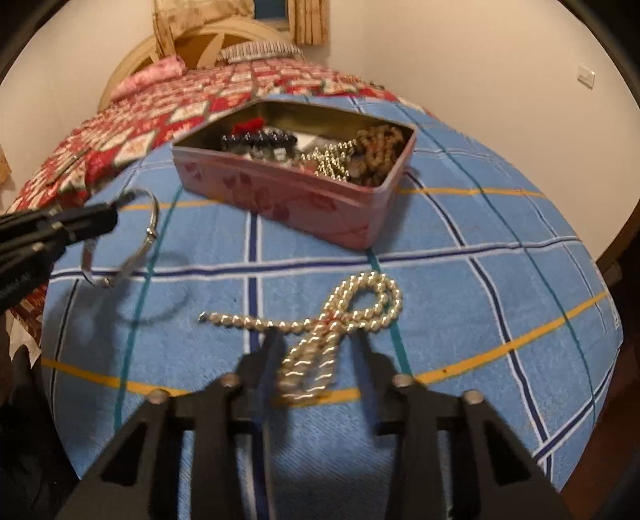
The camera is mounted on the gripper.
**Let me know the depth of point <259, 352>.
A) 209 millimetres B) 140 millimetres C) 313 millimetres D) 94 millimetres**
D)

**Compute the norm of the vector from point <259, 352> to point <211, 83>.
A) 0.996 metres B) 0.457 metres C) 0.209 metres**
A)

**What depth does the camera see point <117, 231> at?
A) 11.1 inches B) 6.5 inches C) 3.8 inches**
B)

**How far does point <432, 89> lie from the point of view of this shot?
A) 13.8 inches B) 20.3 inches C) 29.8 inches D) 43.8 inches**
D)

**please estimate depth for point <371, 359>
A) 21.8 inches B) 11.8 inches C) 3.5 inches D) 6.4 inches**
C)

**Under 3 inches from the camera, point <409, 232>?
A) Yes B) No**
B)

